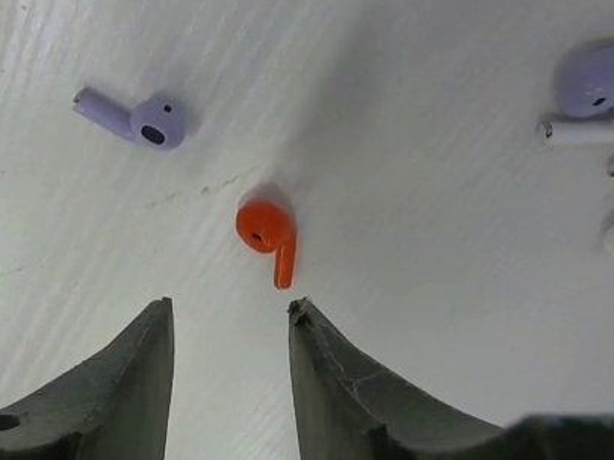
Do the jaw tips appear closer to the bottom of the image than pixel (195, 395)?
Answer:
No.
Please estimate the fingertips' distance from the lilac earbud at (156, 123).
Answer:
Distance from the claw tips to the lilac earbud at (156, 123) is estimated at 54 mm.
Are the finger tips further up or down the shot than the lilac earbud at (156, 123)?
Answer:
The finger tips are further down in the shot.
